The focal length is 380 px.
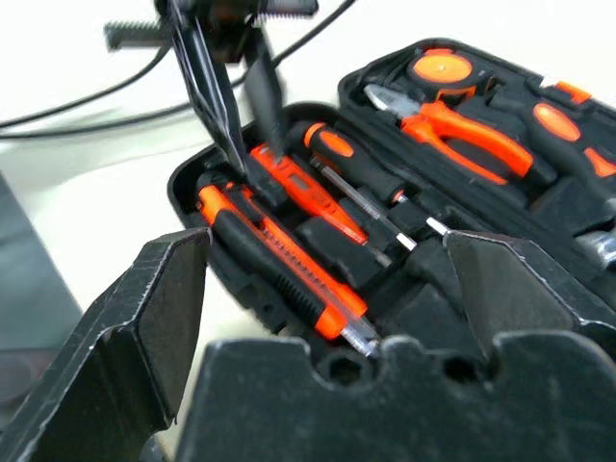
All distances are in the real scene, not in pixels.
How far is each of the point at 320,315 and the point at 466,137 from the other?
0.549 ft

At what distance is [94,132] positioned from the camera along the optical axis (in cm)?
31.1

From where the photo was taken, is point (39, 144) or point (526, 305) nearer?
point (526, 305)

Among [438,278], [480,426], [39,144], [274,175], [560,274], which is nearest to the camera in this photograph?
[480,426]

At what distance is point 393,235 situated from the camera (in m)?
0.220

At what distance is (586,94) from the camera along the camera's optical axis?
289 millimetres

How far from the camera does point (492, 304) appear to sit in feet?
0.263

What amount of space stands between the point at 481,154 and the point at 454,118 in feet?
0.104

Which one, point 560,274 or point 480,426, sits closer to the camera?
point 480,426

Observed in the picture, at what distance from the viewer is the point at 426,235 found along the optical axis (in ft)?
0.725

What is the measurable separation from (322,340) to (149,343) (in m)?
0.139

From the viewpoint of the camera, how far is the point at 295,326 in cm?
19.3

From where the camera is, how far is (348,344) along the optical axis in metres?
0.189

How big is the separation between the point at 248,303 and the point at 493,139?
0.194 meters

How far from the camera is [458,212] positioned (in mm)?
227

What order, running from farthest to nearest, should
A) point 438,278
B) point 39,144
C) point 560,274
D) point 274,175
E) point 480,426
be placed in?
point 39,144, point 274,175, point 438,278, point 560,274, point 480,426

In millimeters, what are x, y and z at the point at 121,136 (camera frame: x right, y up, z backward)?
(-148, 75, -307)

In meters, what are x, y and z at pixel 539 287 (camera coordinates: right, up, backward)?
(0.040, -0.010, -0.065)

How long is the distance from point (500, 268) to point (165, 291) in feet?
0.213

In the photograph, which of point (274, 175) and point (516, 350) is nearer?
point (516, 350)

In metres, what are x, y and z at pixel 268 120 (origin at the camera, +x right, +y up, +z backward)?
(-0.019, 0.056, -0.199)

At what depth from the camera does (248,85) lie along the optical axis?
0.201 metres

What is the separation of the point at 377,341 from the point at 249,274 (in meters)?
0.077
